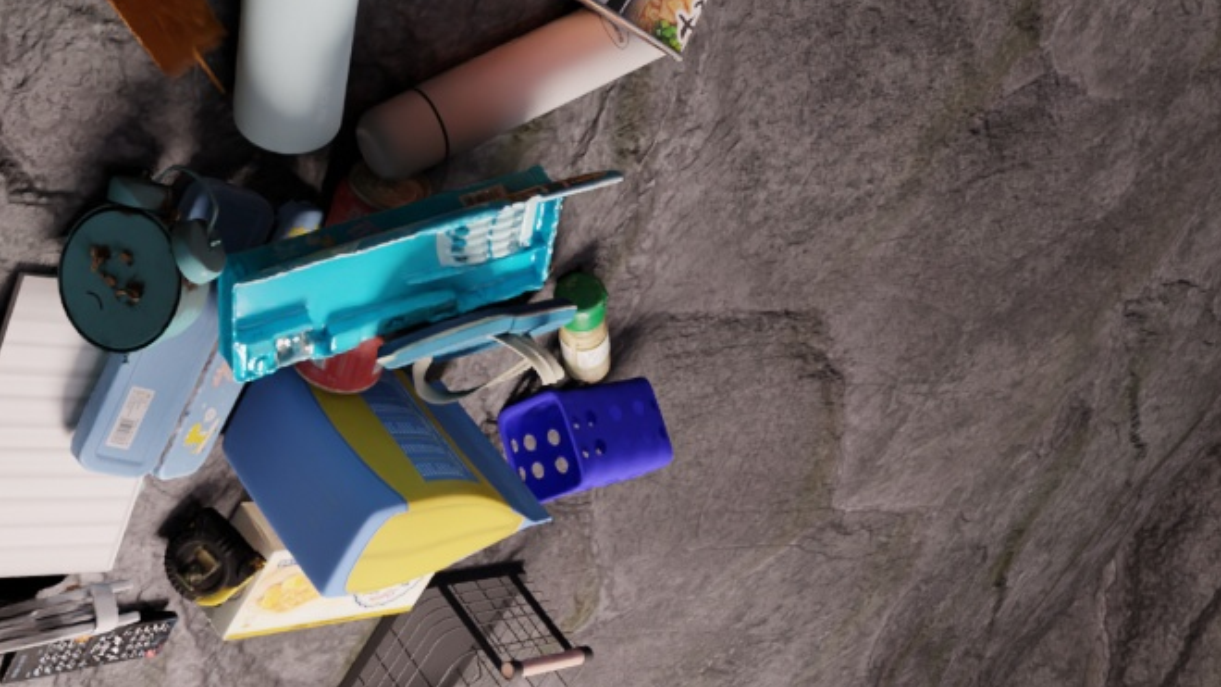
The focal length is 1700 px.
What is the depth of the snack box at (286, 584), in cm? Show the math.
Opposite edges: (231, 516), (425, 591)
Real size across the view ≈ 17.0 cm
Size in pixels = sqrt((425 - 231)^2 + (591 - 516)^2) = 208 px
Depth = focal length * real size / size in pixels = 1700 * 17.0 / 208 = 138.9 cm
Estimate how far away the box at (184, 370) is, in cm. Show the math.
Opposite edges: (217, 179), (171, 479)
Real size across the view ≈ 19.6 cm
Size in pixels = sqrt((217 - 171)^2 + (479 - 179)^2) = 304 px
Depth = focal length * real size / size in pixels = 1700 * 19.6 / 304 = 109.6 cm
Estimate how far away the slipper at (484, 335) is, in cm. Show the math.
Opposite edges: (377, 356), (575, 317)
Real size across the view ≈ 14.3 cm
Size in pixels = sqrt((575 - 377)^2 + (356 - 317)^2) = 202 px
Depth = focal length * real size / size in pixels = 1700 * 14.3 / 202 = 120.3 cm
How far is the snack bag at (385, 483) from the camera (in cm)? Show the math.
Opposite edges: (281, 370), (429, 576)
Real size across the view ≈ 18.5 cm
Size in pixels = sqrt((429 - 281)^2 + (576 - 370)^2) = 254 px
Depth = focal length * real size / size in pixels = 1700 * 18.5 / 254 = 123.8 cm
